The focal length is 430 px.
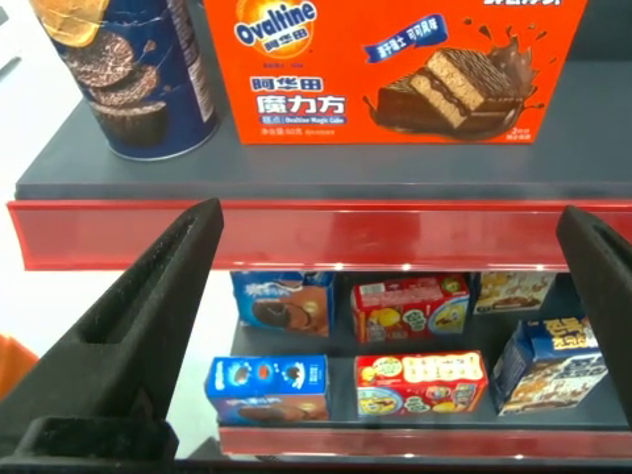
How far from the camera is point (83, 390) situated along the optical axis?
0.240 ft

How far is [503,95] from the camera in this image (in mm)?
221

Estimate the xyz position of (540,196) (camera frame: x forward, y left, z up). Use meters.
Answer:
(0.222, -0.121, 0.022)

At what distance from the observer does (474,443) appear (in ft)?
1.686

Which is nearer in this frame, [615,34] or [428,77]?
[428,77]

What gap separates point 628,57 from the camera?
0.300 m

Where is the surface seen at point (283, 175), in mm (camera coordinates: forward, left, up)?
(240, 17, 34)

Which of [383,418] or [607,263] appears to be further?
[383,418]

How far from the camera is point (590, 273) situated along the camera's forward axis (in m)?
0.102

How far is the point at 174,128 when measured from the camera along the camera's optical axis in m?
0.250

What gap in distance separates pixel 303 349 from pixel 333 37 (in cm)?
47.8

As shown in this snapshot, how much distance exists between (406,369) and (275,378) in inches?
5.93

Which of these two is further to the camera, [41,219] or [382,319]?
[382,319]

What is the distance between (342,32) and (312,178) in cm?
7.4

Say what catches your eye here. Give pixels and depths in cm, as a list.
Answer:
- dark blue can (138,73): 22.6 cm
- orange wafer box (387,66): 21.6 cm

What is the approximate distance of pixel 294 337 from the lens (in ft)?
2.045

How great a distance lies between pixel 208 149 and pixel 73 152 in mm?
81

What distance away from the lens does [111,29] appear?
0.210 meters
